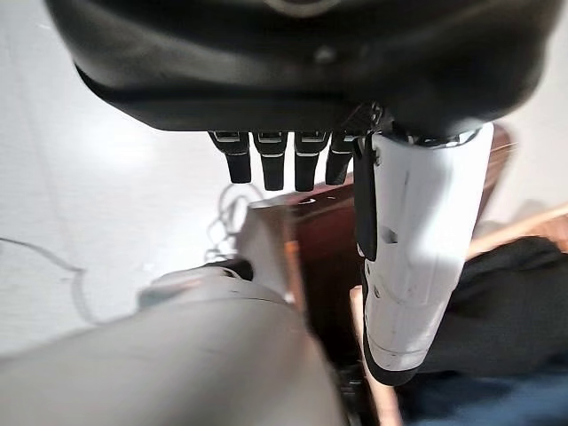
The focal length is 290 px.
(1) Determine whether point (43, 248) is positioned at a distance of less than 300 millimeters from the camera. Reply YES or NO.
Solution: NO
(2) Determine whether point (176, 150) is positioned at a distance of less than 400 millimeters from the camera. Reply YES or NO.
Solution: NO
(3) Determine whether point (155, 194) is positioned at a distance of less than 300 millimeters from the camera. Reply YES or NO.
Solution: NO
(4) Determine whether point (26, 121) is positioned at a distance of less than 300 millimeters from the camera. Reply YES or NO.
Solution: NO
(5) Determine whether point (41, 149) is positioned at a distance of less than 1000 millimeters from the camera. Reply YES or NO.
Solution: YES
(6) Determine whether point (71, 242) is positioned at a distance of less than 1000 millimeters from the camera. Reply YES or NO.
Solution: YES
